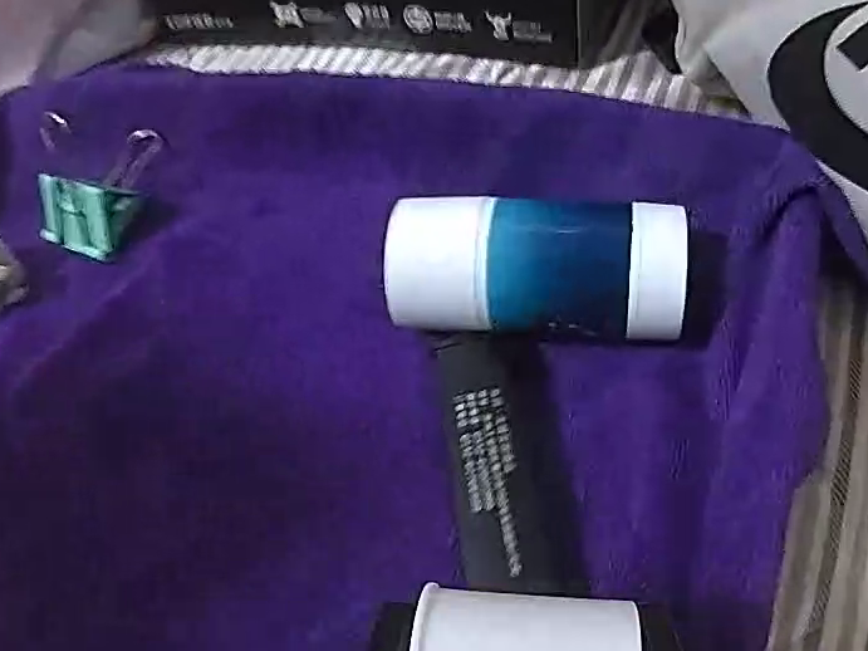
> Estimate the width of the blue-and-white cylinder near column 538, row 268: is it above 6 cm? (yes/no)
no
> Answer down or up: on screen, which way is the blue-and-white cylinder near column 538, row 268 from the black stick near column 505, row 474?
up
